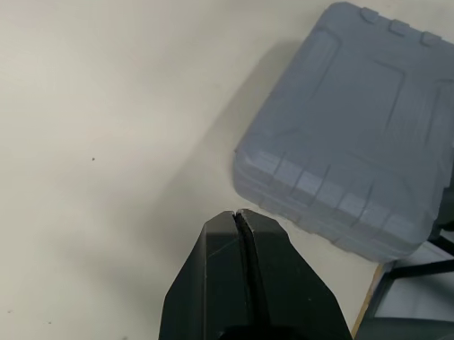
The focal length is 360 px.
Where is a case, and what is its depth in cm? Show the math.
Position in the image: (353, 159)
Edge pixels: (275, 85), (451, 173)
Apparent size = √((451 − 275)² + (173 − 85)²) = 197 px
Real size ≈ 11.9 cm
Depth = focal length × real size / apparent size = 360 × 11.9 / 197 = 21.7 cm
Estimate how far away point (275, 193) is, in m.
0.21
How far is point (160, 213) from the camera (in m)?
0.22
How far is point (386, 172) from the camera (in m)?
0.20
